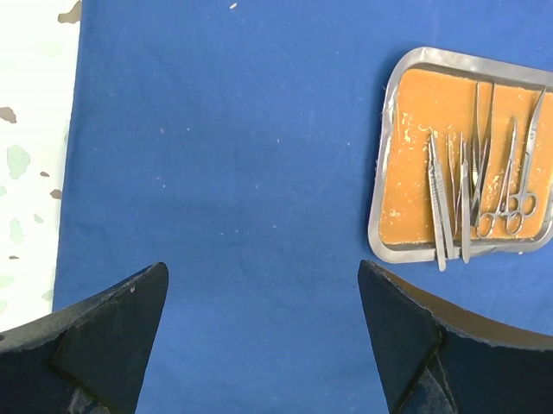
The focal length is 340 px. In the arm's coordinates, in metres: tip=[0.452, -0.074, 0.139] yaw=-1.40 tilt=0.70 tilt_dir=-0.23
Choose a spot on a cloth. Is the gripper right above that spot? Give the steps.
Cloth: pixel (223, 135)
Going straight down, the gripper lands at: (220, 210)
Error right in the picture ≈ 0.004 m
Error up in the picture ≈ 0.056 m
Picture right, in the arm's axes = (cos(yaw), sin(yaw)) = (cos(-1.40), sin(-1.40)) = (0.170, -0.985)
Picture up, in the arm's axes = (-sin(yaw), cos(yaw)) = (0.985, 0.170)
Move = error right * picture right + error up * picture up = 0.004 * (0.170, -0.985) + 0.056 * (0.985, 0.170) = (0.056, 0.006) m
Target = tip + move = (0.452, -0.074) + (0.056, 0.006) = (0.508, -0.068) m
Length of the move = sqrt(0.056^2 + 0.006^2) = 0.056 m
Lined up (within 0.02 m)? 0.056 >= 0.02, so no
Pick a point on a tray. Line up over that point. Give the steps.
Tray: pixel (446, 62)
Going straight down, the gripper lands at: (220, 210)
Error right in the picture ≈ 0.193 m
Error up in the picture ≈ 0.120 m
Picture right, in the arm's axes = (cos(yaw), sin(yaw)) = (cos(-1.40), sin(-1.40)) = (0.170, -0.985)
Picture up, in the arm's axes = (-sin(yaw), cos(yaw)) = (0.985, 0.170)
Move = error right * picture right + error up * picture up = 0.193 * (0.170, -0.985) + 0.120 * (0.985, 0.170) = (0.151, -0.170) m
Target = tip + move = (0.452, -0.074) + (0.151, -0.170) = (0.603, -0.244) m
Length of the move = sqrt(0.151^2 + (-0.170)^2) = 0.227 m
Already lined up (within 0.02 m)? 0.227 >= 0.02, so no
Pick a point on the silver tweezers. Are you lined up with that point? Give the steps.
Silver tweezers: pixel (438, 198)
Going straight down, the gripper lands at: (220, 210)
Error right in the picture ≈ 0.204 m
Error up in the picture ≈ 0.000 m
Picture right, in the arm's axes = (cos(yaw), sin(yaw)) = (cos(-1.40), sin(-1.40)) = (0.170, -0.985)
Picture up, in the arm's axes = (-sin(yaw), cos(yaw)) = (0.985, 0.170)
Move = error right * picture right + error up * picture up = 0.204 * (0.170, -0.985) + 0.000 * (0.985, 0.170) = (0.035, -0.201) m
Target = tip + move = (0.452, -0.074) + (0.035, -0.201) = (0.487, -0.275) m
Length of the move = sqrt(0.035^2 + (-0.201)^2) = 0.204 m
Lined up (within 0.02 m)? 0.204 >= 0.02, so no
